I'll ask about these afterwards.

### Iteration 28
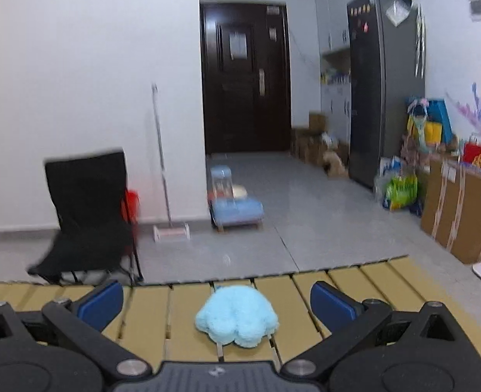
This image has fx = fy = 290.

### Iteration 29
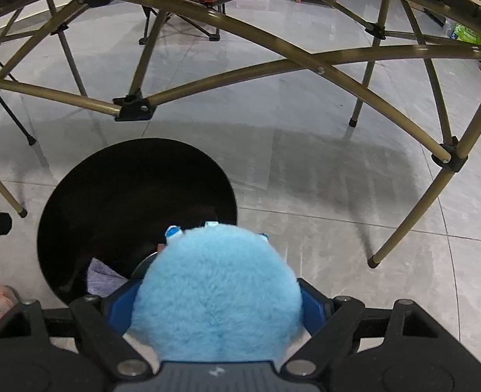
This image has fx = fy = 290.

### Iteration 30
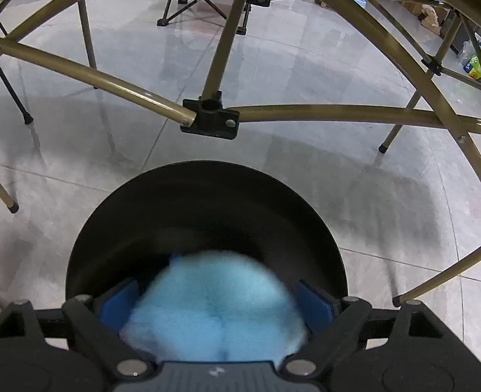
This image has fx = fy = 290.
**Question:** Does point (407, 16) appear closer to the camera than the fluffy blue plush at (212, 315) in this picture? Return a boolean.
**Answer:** False

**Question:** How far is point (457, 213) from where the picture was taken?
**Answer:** 0.67 m.

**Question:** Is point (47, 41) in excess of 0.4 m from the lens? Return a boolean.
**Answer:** True

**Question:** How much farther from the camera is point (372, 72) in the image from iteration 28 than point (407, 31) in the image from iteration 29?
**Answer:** 0.68 m.

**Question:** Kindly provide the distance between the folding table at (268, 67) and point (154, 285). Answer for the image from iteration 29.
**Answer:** 0.22 m.

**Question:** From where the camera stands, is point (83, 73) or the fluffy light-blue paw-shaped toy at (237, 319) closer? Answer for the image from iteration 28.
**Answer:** The fluffy light-blue paw-shaped toy at (237, 319).

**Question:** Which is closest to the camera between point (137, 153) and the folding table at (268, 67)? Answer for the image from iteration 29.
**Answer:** The folding table at (268, 67).

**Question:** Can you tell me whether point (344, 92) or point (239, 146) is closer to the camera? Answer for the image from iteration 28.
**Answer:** Point (344, 92).

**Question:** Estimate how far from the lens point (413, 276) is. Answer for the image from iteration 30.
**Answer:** 0.53 m.

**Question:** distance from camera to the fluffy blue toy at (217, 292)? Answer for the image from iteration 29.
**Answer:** 0.11 m.

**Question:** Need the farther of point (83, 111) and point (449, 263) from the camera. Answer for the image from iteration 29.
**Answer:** Point (83, 111).

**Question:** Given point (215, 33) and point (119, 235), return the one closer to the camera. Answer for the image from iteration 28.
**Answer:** Point (119, 235).

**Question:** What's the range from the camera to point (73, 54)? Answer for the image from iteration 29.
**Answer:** 1.08 m.

